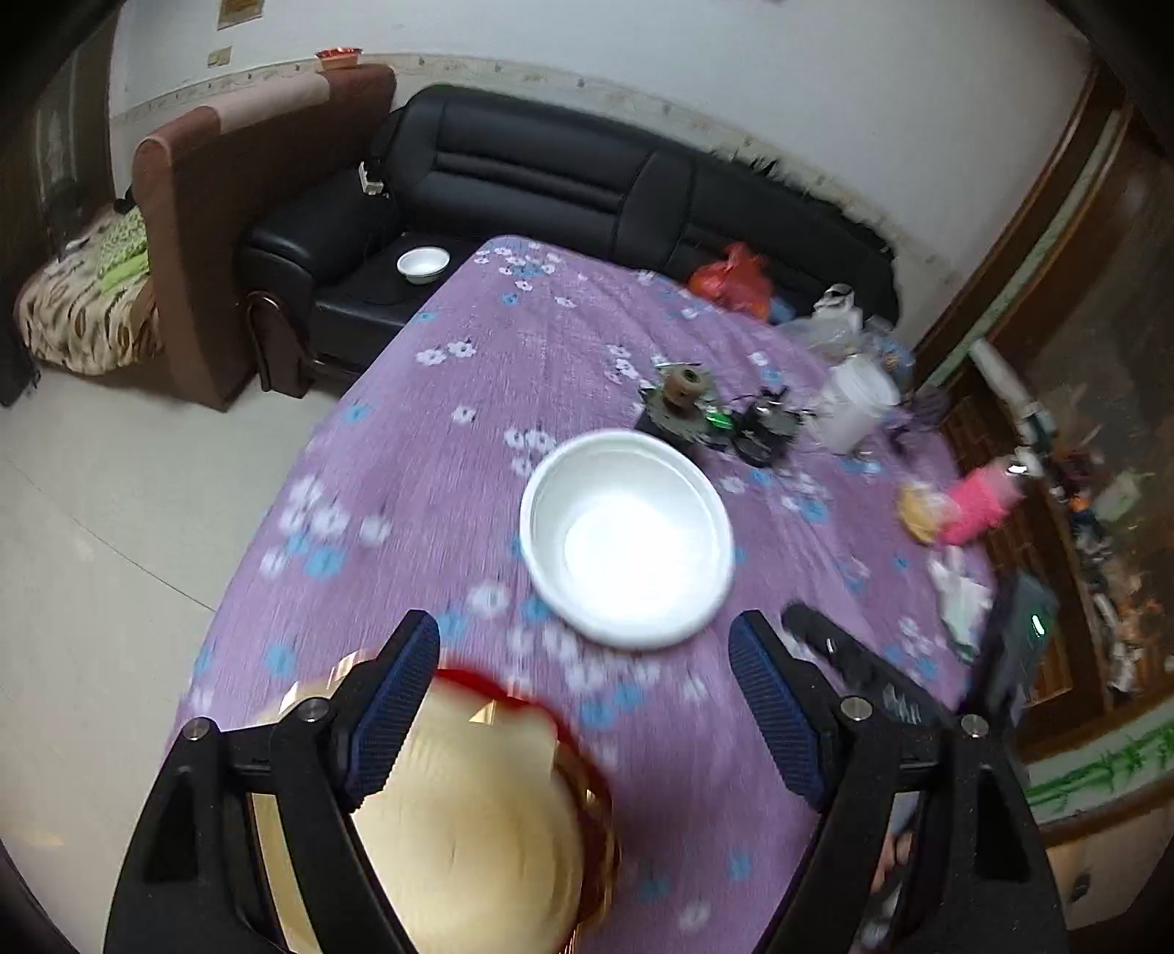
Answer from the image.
* **nearest to cam (the red bag seen at (x=734, y=283)|the white bowl seen at (x=628, y=540)):** the white bowl
* **camera depth of the black sofa seen at (x=558, y=177):** 43.7in
* **the white bowl seen at (x=628, y=540) breadth:** 6.1in
* **distance from camera to the purple flowered tablecloth seen at (x=456, y=412):** 14.6in
* **the black remote seen at (x=859, y=661) camera depth:** 6.8in
